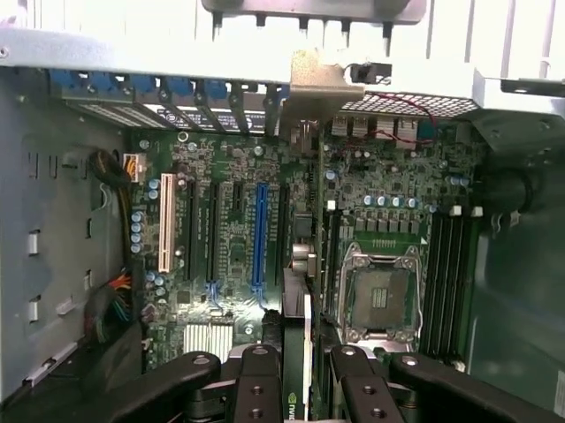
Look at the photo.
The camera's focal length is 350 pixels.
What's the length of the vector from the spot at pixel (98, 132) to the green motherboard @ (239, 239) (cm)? ~14.2 cm
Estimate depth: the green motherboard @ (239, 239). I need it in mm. ~315 mm
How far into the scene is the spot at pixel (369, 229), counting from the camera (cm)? ~31.6 cm
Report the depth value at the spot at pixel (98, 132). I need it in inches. ~10.1 in
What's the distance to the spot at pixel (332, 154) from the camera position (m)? ~0.313 m
